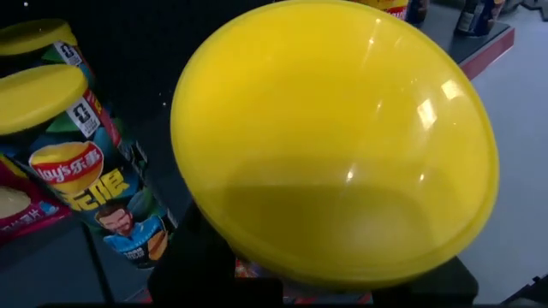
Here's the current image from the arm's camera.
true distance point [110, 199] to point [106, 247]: 164 mm.
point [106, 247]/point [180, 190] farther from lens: Point [180, 190].
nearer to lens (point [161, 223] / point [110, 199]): Point [110, 199].
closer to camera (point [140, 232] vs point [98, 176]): Point [98, 176].
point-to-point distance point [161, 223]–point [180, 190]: 125 mm.
